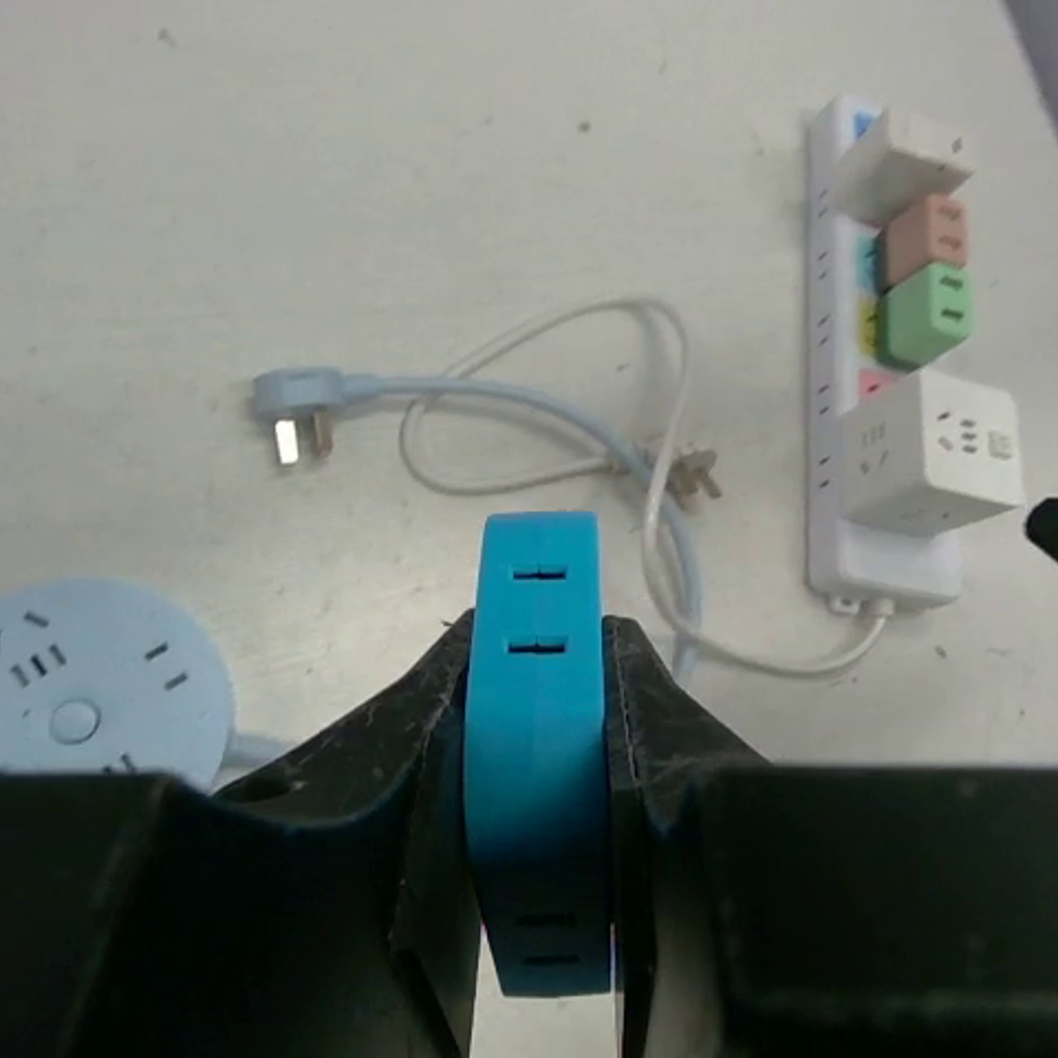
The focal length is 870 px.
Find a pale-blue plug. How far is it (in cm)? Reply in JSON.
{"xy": [298, 395], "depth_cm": 34.5}
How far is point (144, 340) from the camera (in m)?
0.360
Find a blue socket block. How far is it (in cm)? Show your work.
Position in the image: (538, 664)
Edges: (536, 514), (536, 995)
Size in pixels = 995 − 514 = 481 px
True size ≈ 6.5 cm
Distance = focal length × true size / size in pixels = 870 × 6.5 / 481 = 11.8 cm
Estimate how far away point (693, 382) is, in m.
0.457
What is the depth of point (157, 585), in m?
0.340
